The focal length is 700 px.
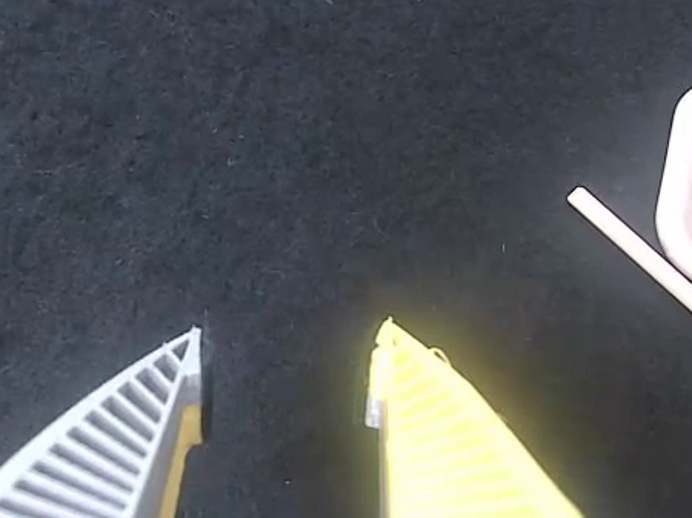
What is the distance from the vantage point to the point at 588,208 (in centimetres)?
21.6

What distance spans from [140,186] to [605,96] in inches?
5.85

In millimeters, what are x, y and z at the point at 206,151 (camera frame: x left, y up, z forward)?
(40, 31, 198)

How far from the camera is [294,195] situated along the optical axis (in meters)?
0.200

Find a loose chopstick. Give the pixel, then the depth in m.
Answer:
(682, 292), 0.212 m

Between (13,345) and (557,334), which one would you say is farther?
(557,334)

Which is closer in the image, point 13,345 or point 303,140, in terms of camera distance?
point 13,345

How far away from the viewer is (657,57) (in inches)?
9.48

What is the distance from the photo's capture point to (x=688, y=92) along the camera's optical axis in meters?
0.234

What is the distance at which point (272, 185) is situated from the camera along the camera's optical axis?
0.654 ft

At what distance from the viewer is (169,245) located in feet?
0.613

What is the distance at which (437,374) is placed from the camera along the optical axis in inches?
4.91

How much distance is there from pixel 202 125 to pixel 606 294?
0.126 metres

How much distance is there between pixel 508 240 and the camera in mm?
208

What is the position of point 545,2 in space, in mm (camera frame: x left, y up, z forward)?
(-66, 86, 240)

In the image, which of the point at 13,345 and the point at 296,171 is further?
the point at 296,171

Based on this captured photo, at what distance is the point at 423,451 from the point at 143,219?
11.2cm
